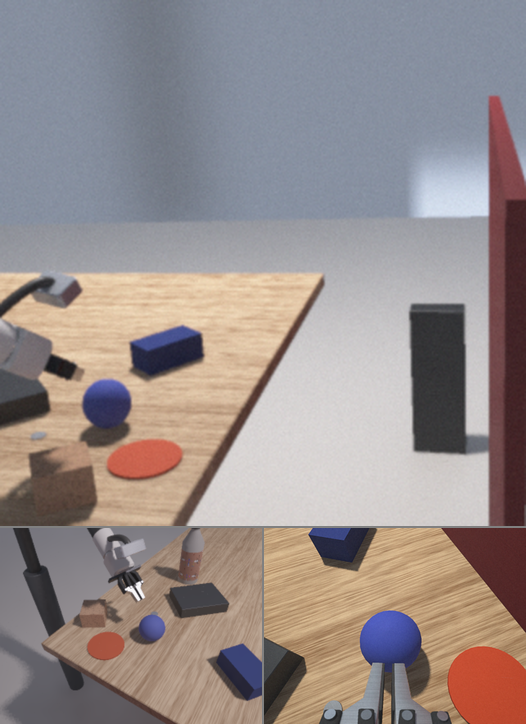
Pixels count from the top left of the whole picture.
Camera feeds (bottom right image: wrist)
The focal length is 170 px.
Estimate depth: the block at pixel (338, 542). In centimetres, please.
24.5 cm
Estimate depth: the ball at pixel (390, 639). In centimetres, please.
14.8 cm
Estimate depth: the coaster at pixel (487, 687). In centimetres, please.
18.5 cm
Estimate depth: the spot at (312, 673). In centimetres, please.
20.3 cm
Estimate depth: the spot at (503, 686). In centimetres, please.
18.4 cm
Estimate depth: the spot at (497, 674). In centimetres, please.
19.0 cm
